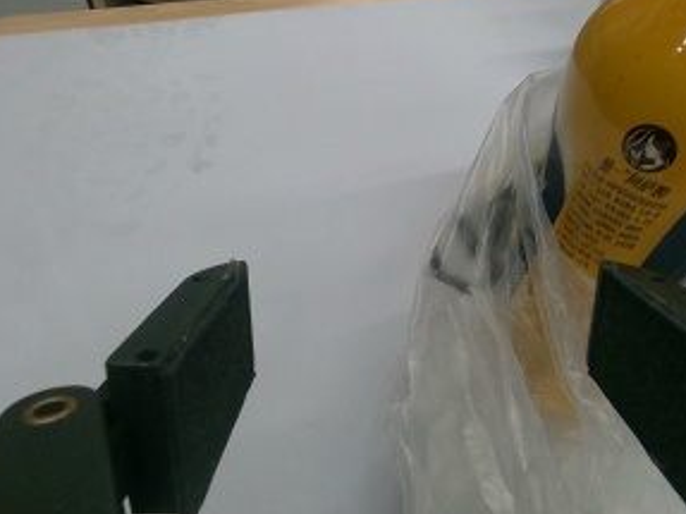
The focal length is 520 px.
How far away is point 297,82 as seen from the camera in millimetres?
339

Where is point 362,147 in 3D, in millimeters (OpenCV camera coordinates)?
(11, -62, 294)

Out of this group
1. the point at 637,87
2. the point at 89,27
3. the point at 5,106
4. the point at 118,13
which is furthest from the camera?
the point at 118,13

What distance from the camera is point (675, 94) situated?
96 mm

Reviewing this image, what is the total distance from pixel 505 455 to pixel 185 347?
12.8 cm

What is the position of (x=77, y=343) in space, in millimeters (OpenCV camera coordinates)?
(-101, 33, 202)

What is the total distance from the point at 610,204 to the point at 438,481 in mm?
101

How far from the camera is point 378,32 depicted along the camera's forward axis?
39.4 centimetres

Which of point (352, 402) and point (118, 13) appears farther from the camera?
point (118, 13)

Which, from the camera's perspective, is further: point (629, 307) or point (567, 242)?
point (567, 242)

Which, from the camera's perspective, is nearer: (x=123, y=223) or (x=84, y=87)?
(x=123, y=223)

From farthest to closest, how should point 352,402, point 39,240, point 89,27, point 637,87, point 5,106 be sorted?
point 89,27
point 5,106
point 39,240
point 352,402
point 637,87

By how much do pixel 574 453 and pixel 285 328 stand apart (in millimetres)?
114

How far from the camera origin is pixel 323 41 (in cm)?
38.0

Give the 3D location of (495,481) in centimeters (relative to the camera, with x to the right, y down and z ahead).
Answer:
(4.8, 7.1, 16.0)

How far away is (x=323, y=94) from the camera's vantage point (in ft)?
1.09

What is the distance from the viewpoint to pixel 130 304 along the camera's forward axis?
0.705 ft

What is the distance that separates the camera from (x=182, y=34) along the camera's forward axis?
378 millimetres

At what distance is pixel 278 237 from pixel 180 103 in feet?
0.43

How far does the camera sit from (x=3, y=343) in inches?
7.90

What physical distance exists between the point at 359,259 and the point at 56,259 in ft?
0.43

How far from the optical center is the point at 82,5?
1.25 metres

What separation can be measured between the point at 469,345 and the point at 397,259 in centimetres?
7.0
